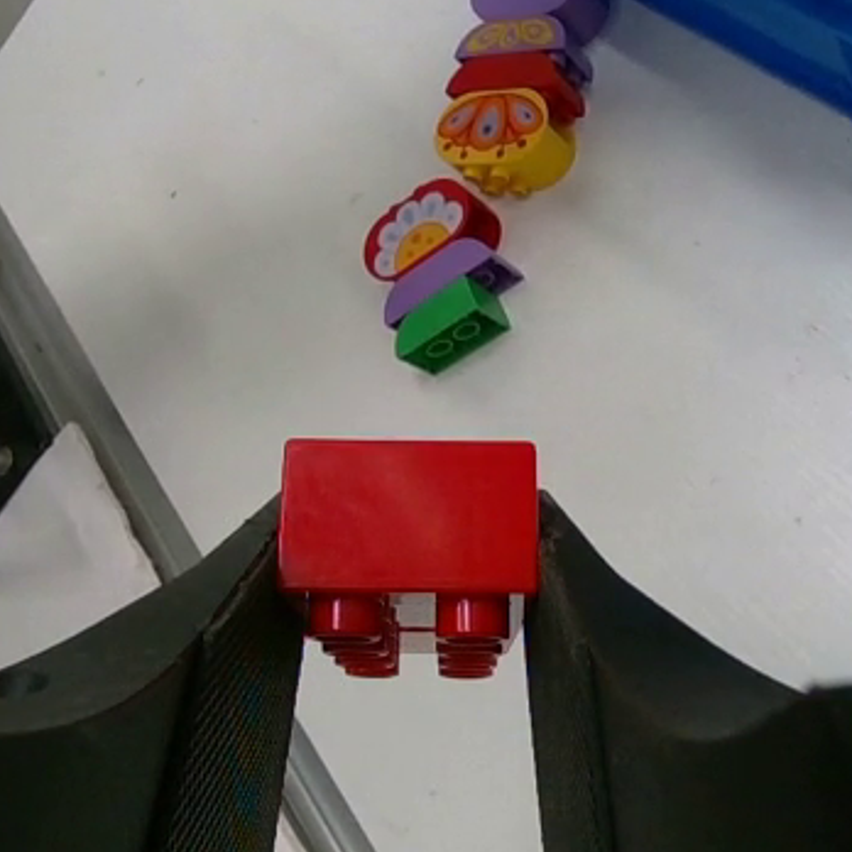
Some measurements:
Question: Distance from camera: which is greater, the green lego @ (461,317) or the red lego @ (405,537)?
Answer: green lego

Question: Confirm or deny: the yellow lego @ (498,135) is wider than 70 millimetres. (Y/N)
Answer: N

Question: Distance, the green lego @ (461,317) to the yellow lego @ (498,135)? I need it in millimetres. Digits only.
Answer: 90

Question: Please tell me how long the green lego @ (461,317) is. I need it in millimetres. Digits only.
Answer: 53

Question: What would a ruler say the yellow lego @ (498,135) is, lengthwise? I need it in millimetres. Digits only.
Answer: 67

